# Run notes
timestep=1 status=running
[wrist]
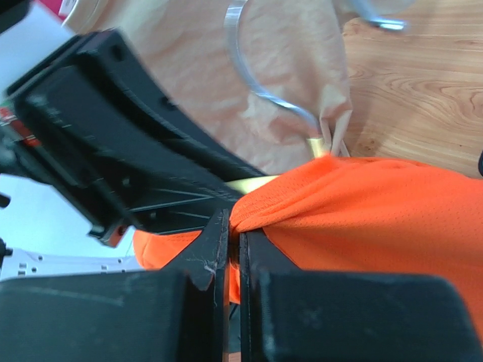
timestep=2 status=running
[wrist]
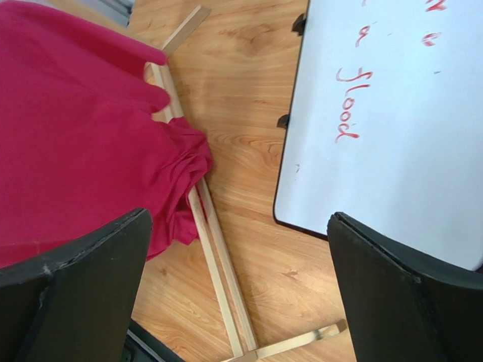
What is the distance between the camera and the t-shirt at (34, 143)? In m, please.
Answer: 0.395
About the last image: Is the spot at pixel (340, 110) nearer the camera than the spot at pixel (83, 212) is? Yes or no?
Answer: yes
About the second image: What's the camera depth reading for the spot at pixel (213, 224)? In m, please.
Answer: 0.515
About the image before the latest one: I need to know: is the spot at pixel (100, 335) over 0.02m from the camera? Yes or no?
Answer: yes
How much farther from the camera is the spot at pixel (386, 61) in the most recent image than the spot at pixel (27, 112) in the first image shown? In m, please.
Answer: 0.150
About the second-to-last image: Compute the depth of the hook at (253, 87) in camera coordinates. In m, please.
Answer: 0.392
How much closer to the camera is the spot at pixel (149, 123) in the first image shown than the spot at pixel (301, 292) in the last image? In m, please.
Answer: 0.274
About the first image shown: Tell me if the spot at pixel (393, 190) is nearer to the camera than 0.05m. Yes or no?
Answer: no
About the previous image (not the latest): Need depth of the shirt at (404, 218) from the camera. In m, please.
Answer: 0.116
